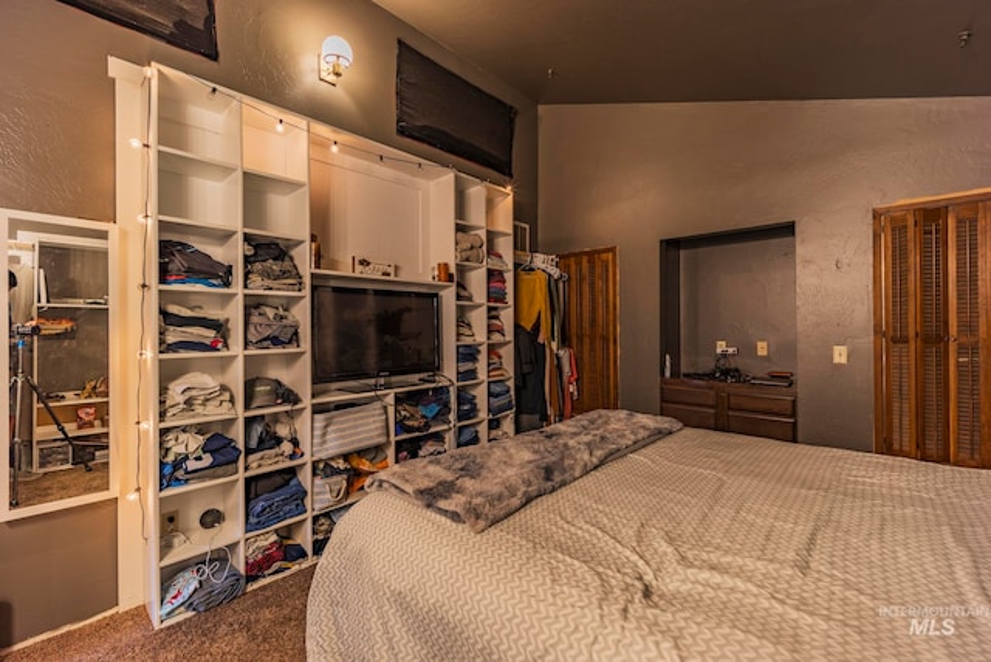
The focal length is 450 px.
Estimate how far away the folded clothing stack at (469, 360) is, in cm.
321.3
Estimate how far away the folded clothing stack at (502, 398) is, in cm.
344.9
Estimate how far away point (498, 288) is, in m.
3.467
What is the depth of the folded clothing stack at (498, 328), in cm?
349.0
